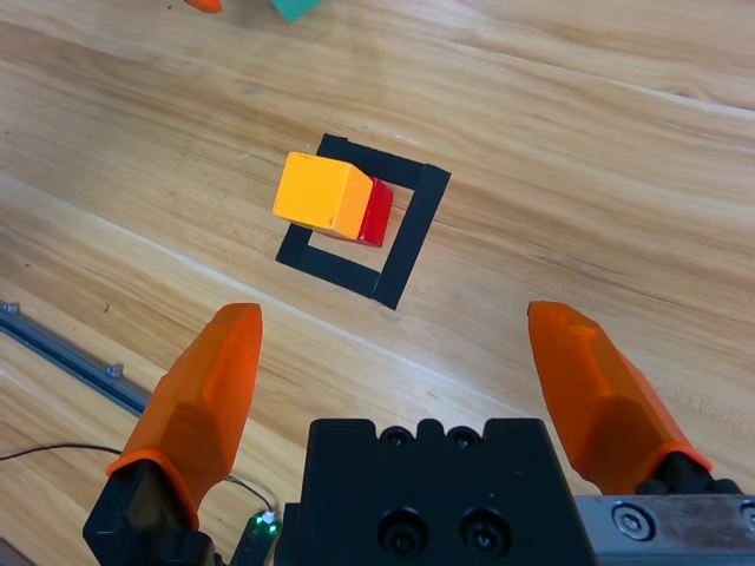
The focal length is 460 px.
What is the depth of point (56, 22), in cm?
43.6
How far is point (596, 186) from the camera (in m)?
0.290
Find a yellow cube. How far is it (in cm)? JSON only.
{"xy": [323, 193], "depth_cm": 25.6}
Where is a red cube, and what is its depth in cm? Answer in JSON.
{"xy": [373, 229], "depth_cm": 30.6}
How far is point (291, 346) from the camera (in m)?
0.344
